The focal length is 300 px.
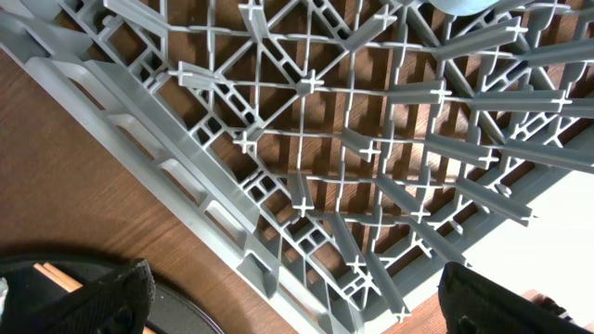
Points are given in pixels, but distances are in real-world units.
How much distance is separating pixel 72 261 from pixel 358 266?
0.268 m

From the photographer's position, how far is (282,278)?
214mm

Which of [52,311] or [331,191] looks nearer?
[52,311]

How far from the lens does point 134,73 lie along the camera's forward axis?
0.783 feet

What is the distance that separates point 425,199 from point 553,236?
0.145 m

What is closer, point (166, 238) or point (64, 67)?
point (64, 67)

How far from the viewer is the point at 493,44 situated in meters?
0.190

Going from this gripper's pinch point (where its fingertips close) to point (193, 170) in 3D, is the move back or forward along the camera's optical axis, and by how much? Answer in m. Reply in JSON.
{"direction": "forward", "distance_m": 0.121}

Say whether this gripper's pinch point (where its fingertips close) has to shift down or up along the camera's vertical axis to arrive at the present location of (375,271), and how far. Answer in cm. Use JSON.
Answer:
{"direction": "down", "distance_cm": 5.5}

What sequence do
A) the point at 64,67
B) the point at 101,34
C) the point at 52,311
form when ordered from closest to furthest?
1. the point at 52,311
2. the point at 64,67
3. the point at 101,34

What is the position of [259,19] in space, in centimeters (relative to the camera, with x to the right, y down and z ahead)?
(-2.1, -8.7, 17.8)

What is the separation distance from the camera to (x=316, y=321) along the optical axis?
229 millimetres

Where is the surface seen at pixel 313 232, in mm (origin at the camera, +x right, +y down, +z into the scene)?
(18, 62, 281)

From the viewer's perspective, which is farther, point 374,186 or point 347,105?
point 374,186

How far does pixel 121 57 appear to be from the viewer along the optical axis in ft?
0.791

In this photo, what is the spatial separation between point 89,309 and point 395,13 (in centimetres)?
26.4

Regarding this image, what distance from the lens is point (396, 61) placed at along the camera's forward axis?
0.792 feet

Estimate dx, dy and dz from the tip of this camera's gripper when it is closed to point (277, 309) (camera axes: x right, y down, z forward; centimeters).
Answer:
(-1.1, 5.8, 9.9)

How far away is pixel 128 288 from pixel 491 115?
0.299 metres

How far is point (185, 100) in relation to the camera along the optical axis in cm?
25.5

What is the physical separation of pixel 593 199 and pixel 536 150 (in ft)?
0.378

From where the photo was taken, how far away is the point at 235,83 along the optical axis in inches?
9.58

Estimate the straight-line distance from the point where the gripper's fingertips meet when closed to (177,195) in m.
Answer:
0.108

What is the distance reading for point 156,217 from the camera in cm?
28.4

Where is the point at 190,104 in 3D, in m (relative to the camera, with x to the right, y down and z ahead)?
(-0.088, -0.052, 0.256)

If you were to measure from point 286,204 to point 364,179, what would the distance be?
0.245 feet

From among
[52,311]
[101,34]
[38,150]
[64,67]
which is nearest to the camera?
[52,311]
